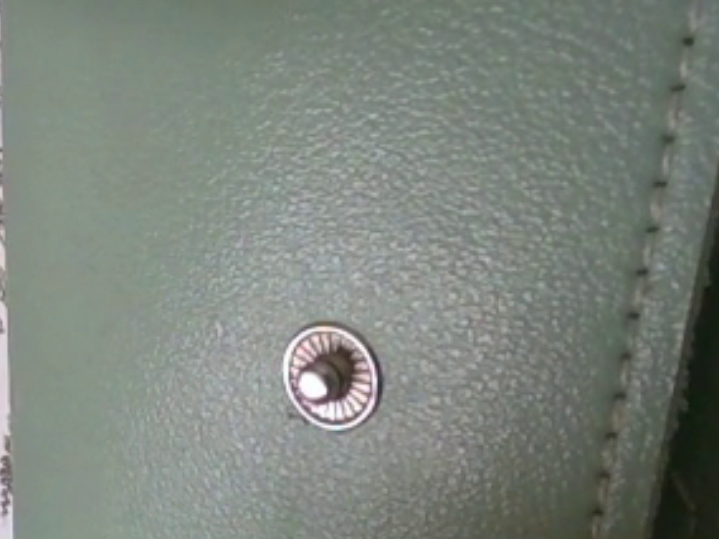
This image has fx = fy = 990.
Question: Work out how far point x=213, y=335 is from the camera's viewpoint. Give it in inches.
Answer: about 3.5 inches

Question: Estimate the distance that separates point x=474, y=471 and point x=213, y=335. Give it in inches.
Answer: about 1.1 inches

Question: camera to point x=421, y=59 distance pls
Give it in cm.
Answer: about 7.6 centimetres

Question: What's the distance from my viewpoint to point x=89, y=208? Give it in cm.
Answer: about 9.6 centimetres

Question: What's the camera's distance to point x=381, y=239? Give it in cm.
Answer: about 7.9 centimetres

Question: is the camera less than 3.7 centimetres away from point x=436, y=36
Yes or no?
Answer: no

